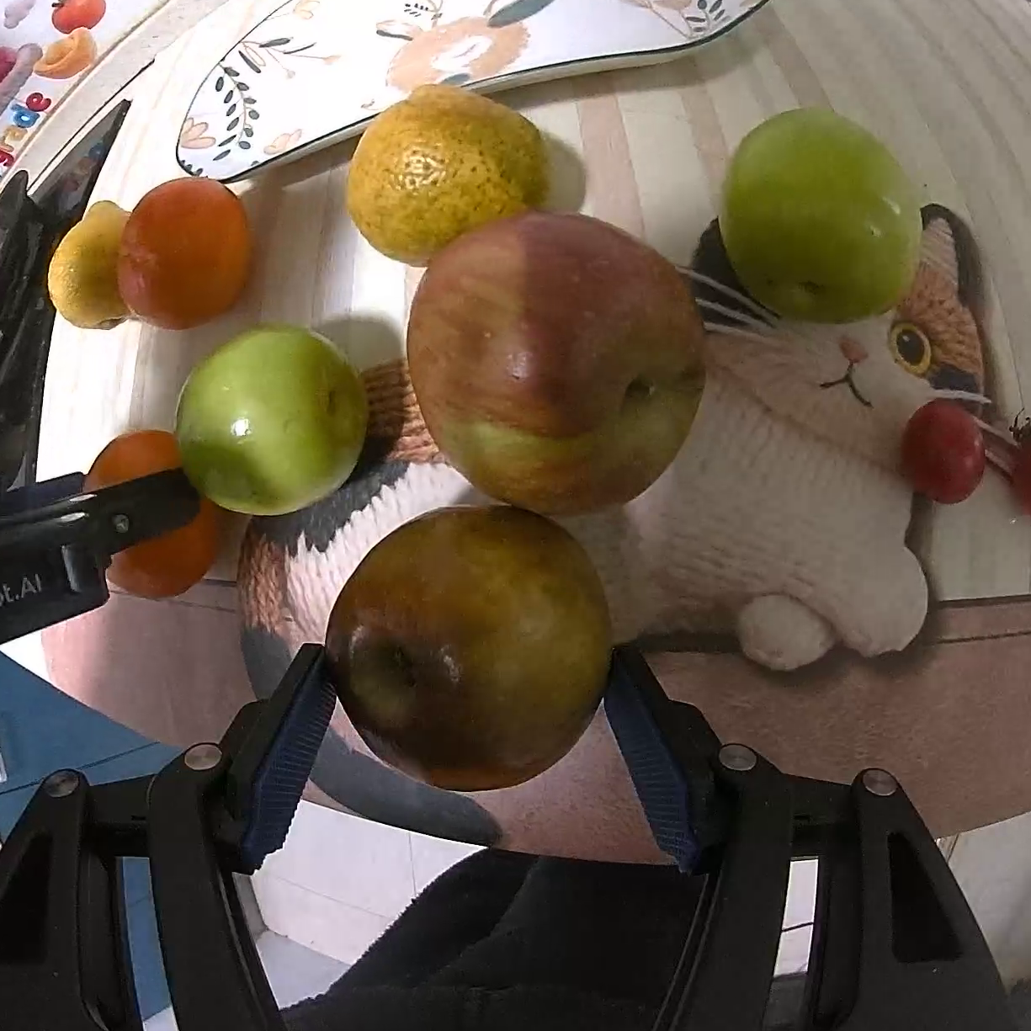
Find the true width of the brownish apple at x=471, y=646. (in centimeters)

5.8cm

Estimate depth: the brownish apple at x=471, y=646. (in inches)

3.5in

